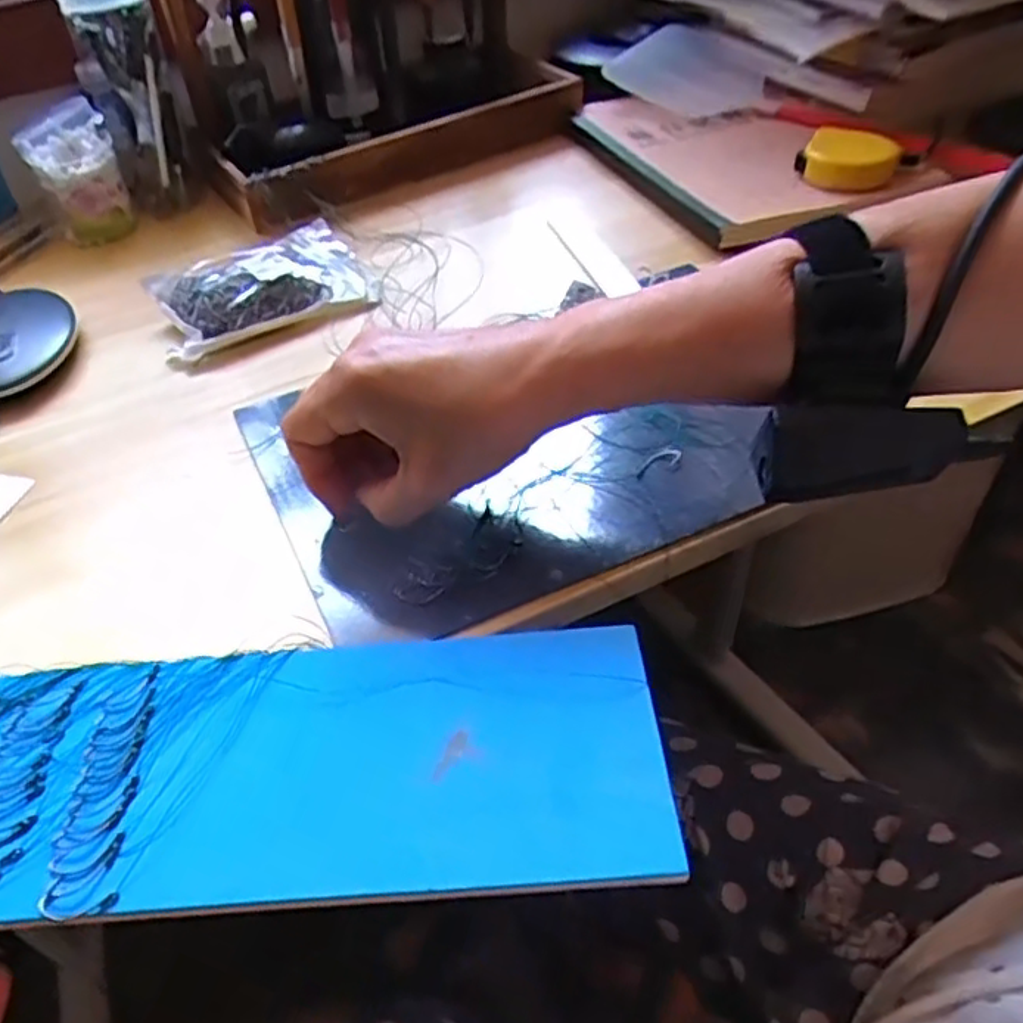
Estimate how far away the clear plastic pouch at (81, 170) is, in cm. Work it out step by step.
Endpoints: (48, 112), (119, 240)
Real size ≈ 10.9 cm
Size in the image = sqrt((119 - 48)^2 + (240 - 112)^2) = 146 px
Focal length ≈ 820 px
Depth = focal length * real size / size in the image = 820 * 10.9 / 146 = 61.2 cm
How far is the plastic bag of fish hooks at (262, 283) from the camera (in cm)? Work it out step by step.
Endpoints: (170, 353), (377, 283)
Real size ≈ 14.2 cm
Size in the image = sqrt((377 - 170)^2 + (353 - 283)^2) = 219 px
Depth = focal length * real size / size in the image = 820 * 14.2 / 219 = 53.2 cm
